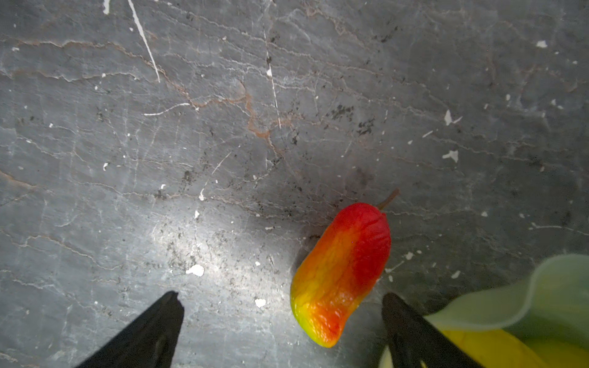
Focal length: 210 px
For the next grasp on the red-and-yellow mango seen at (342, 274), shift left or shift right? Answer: That's right.
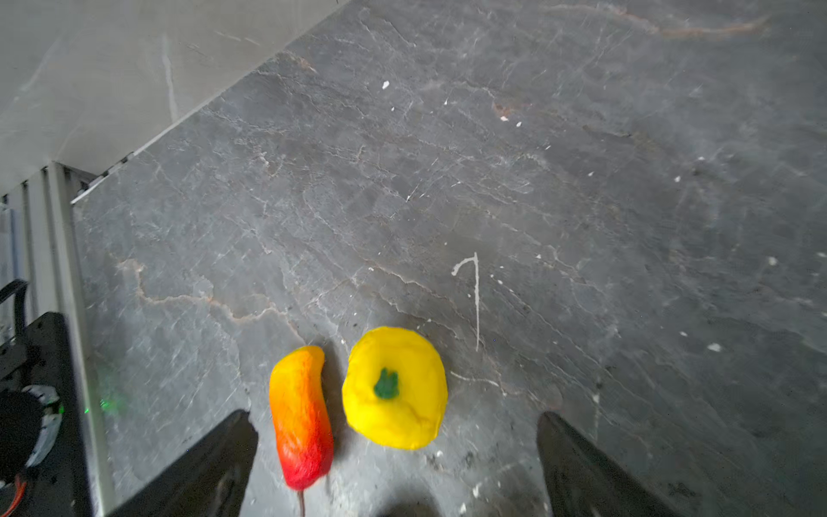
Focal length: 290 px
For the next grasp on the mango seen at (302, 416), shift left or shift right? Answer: That's left.
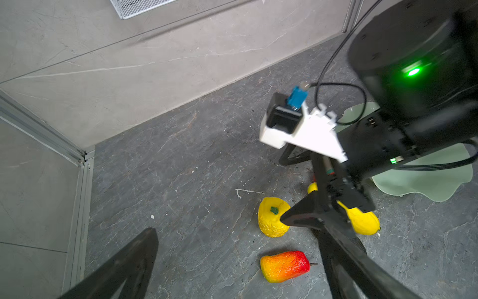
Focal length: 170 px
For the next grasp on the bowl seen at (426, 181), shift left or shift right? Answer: That's right.
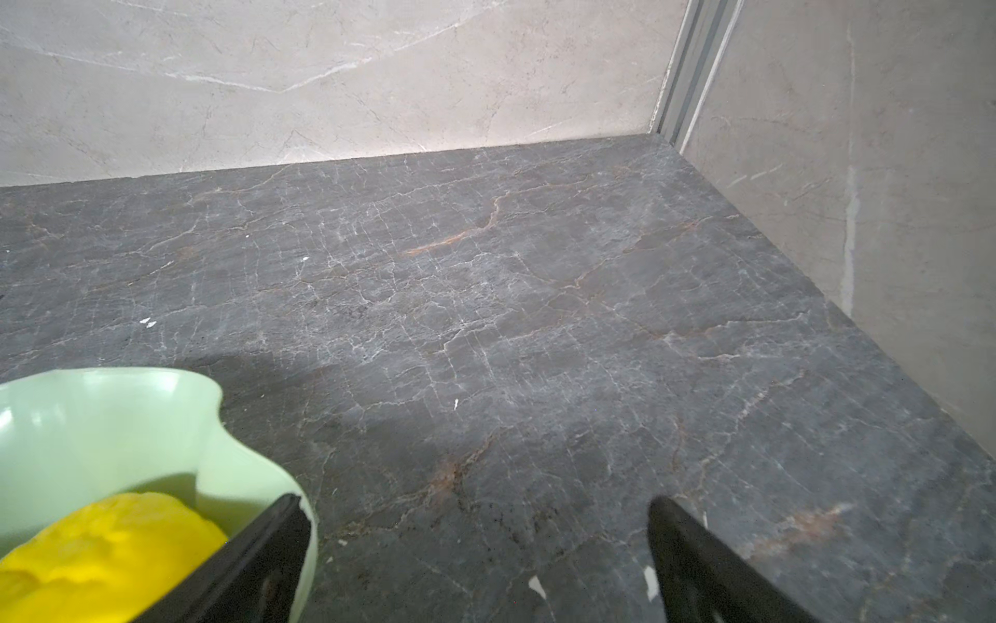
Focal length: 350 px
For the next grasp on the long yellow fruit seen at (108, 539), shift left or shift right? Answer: That's left.
